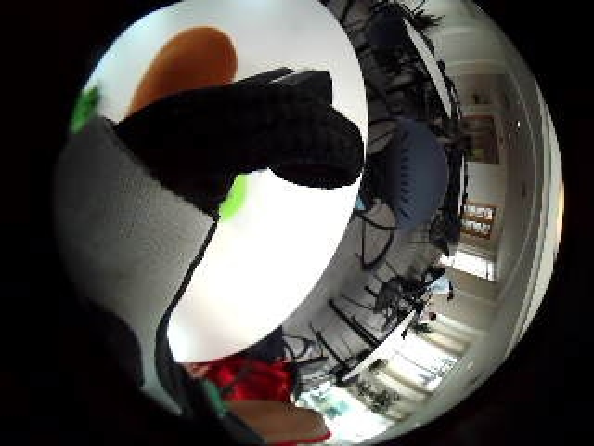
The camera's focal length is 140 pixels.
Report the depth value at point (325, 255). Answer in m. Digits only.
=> 0.218
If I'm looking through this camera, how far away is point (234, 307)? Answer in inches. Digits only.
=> 6.7
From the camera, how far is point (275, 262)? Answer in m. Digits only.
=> 0.185
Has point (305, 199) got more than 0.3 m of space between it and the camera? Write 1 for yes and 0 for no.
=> 0
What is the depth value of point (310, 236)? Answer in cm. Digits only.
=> 19.9
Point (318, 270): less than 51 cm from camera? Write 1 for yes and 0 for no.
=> 1
